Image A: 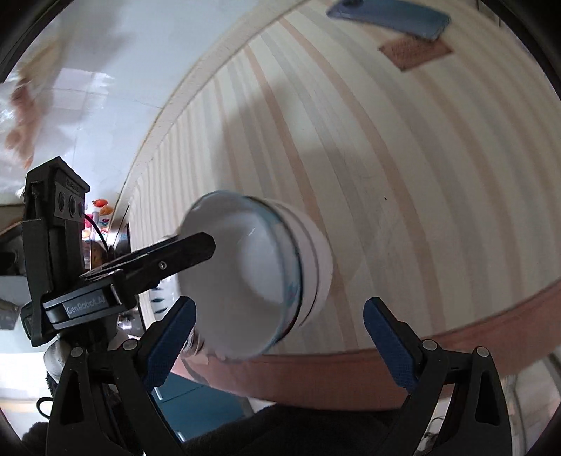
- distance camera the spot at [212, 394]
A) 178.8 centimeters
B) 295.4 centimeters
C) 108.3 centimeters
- C
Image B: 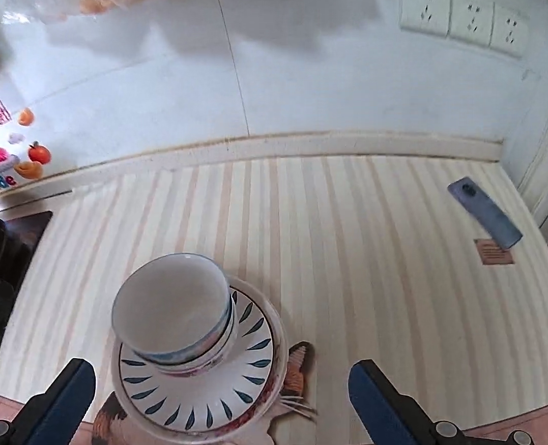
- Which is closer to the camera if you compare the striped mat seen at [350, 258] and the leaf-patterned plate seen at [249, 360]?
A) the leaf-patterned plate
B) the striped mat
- A
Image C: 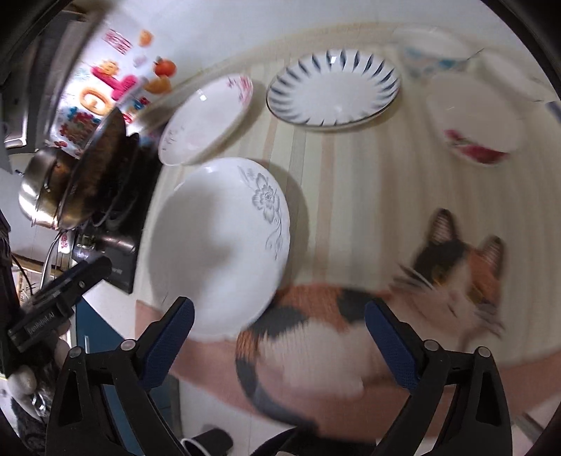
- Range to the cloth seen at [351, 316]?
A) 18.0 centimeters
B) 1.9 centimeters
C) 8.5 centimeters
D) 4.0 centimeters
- A
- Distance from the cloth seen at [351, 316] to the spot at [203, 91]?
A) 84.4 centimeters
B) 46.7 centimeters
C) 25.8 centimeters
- B
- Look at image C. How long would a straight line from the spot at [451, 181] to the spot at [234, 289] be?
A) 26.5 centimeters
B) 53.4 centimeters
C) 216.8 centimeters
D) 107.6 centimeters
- A
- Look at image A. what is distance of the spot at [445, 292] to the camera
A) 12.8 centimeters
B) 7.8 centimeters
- A
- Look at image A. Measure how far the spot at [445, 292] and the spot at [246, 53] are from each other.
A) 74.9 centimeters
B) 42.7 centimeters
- B
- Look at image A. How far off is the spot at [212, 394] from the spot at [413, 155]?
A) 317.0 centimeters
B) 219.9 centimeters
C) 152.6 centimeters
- C
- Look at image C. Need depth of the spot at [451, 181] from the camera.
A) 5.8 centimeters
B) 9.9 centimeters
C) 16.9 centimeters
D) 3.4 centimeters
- C
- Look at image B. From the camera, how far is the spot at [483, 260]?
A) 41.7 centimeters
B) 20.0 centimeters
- A
